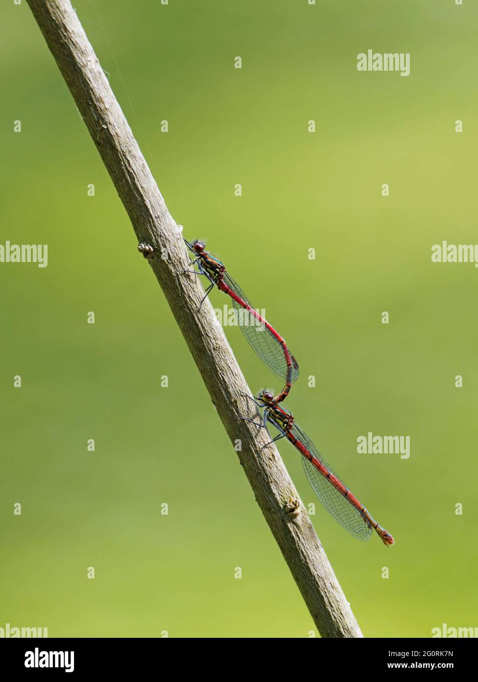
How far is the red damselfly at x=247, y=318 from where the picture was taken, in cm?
16.3 centimeters.
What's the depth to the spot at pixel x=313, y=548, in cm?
12.8 centimeters.
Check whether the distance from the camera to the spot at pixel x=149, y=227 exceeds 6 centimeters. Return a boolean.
True
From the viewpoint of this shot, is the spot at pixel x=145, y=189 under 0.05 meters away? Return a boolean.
False
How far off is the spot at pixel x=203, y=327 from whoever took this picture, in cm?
12.5 centimeters.
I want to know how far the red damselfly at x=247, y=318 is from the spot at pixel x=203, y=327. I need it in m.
0.038 meters.
